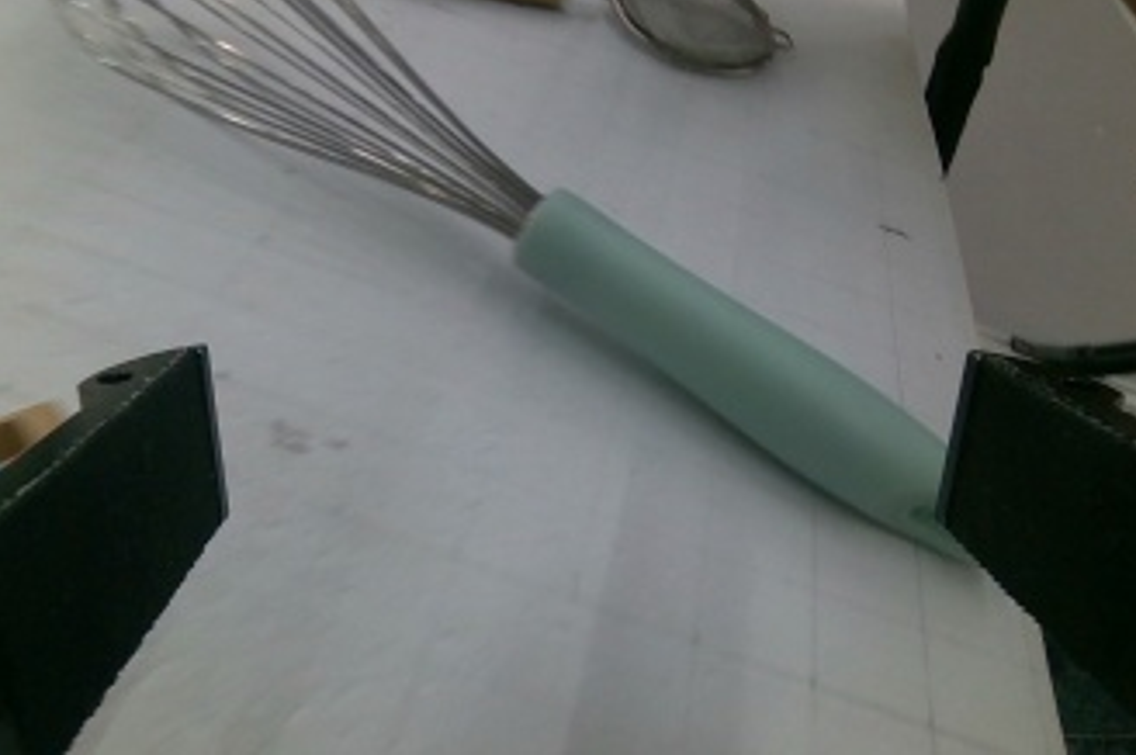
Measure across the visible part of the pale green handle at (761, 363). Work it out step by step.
True span ≈ 2.3 cm
Endpoints: (726, 416), (784, 330)
Apparent span = √((784 − 726)² + (416 − 330)²) = 104 px
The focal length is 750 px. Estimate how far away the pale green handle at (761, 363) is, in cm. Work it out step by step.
Depth = focal length × true span / apparent span = 750 × 2.3 / 104 = 16.6 cm
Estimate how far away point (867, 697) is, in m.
0.144
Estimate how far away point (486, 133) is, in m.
0.235
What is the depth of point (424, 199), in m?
0.209
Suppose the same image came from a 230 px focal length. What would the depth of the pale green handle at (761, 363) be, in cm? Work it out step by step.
Depth = focal length × true span / apparent span = 230 × 2.3 / 104 = 5.1 cm
